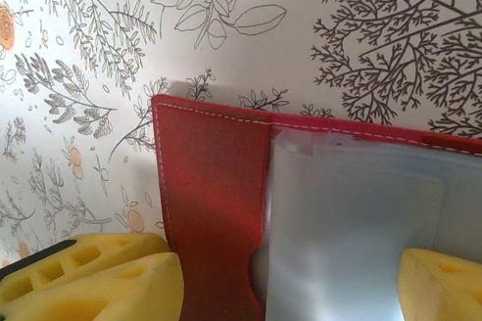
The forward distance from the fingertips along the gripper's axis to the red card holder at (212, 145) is 1.9 in.
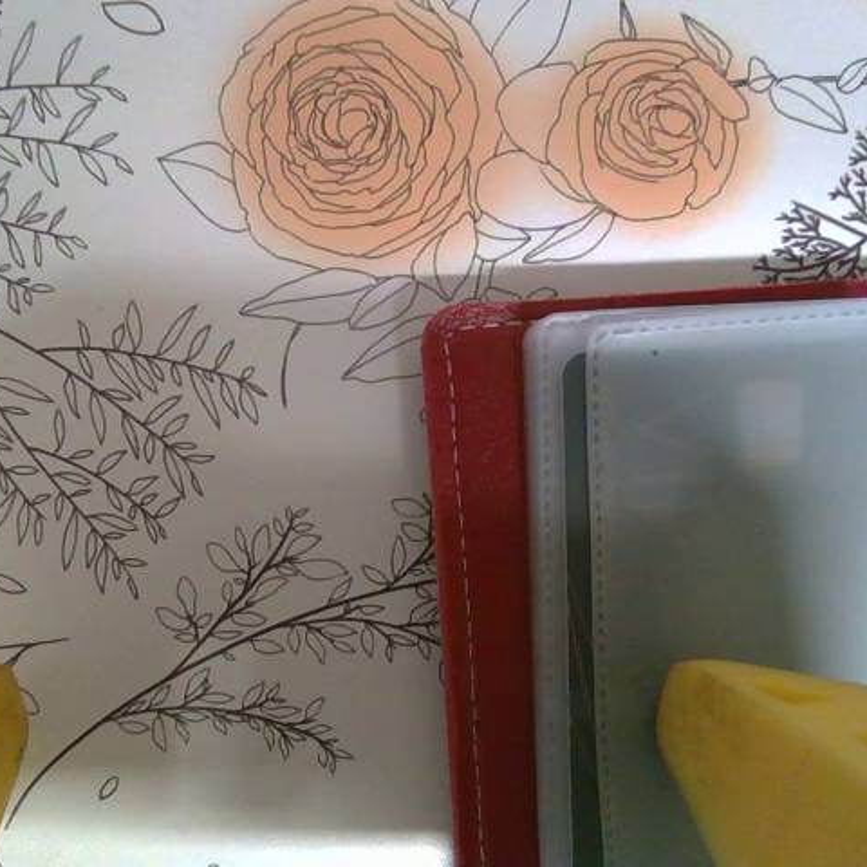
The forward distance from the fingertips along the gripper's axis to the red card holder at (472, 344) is 0.8 in.
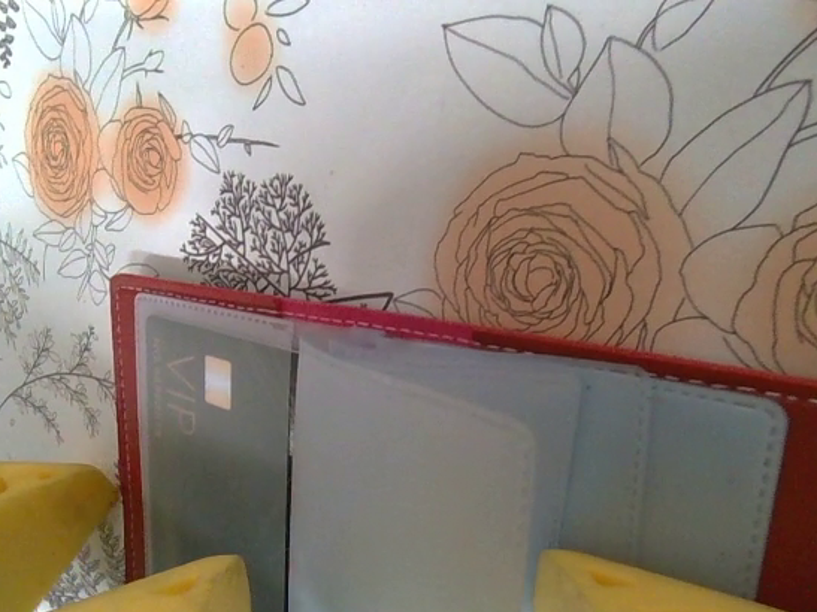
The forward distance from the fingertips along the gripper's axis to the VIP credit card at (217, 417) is 1.7 in.
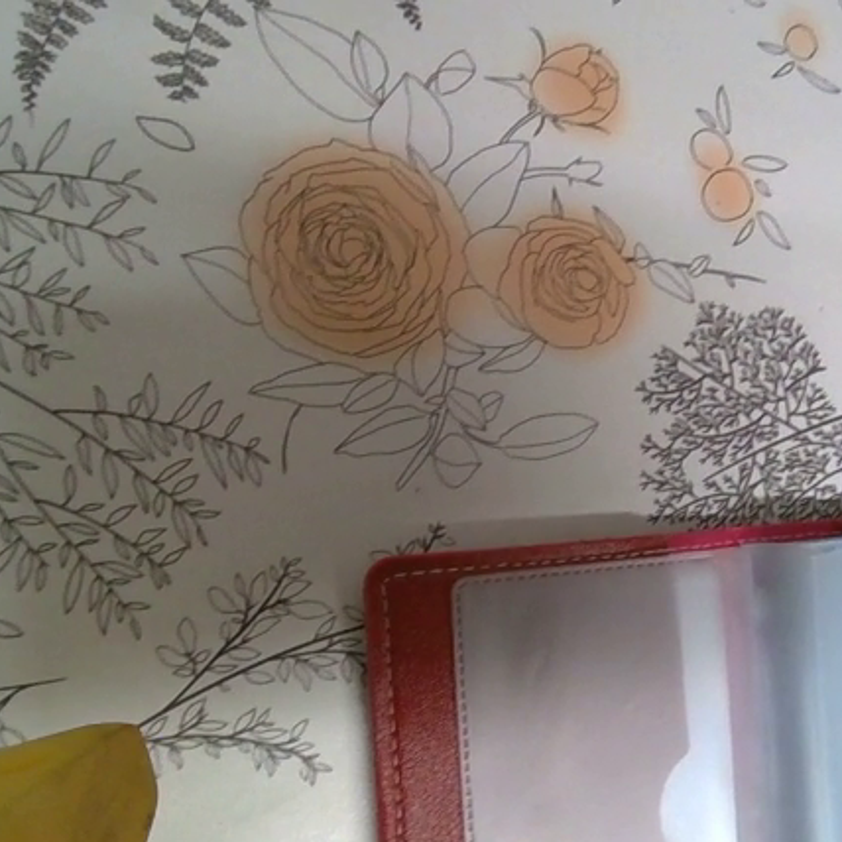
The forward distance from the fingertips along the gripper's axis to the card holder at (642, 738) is 1.7 in.
